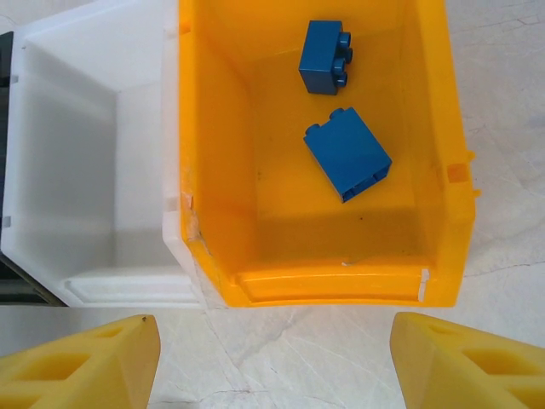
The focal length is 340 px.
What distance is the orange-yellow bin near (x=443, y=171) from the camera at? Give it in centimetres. 12.5 cm
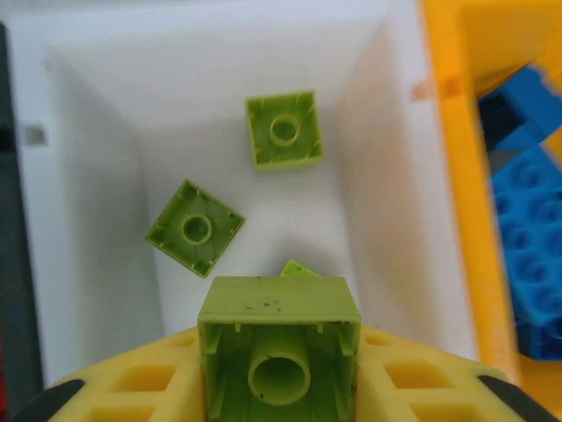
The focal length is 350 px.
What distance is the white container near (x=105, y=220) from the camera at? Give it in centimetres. 12.4 cm
